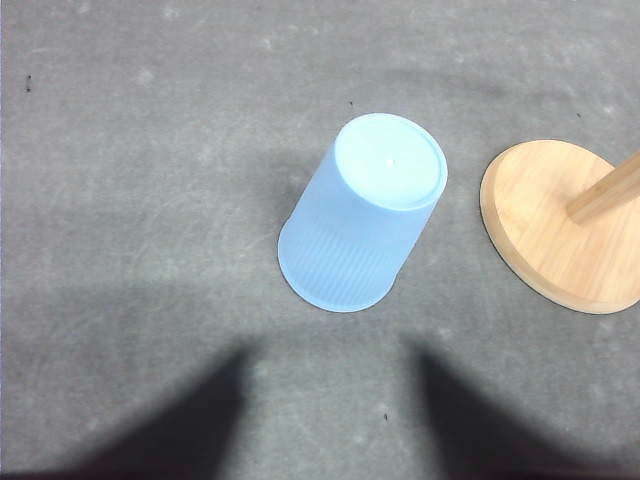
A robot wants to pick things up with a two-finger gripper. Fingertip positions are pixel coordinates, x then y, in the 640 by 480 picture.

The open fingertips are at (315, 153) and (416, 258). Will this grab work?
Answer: Yes

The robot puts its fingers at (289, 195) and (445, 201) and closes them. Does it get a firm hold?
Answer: Yes

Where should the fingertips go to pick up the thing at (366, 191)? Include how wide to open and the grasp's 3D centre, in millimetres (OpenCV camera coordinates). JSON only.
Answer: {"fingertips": [[297, 168], [435, 242]], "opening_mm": 83, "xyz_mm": [18, -18, 239]}

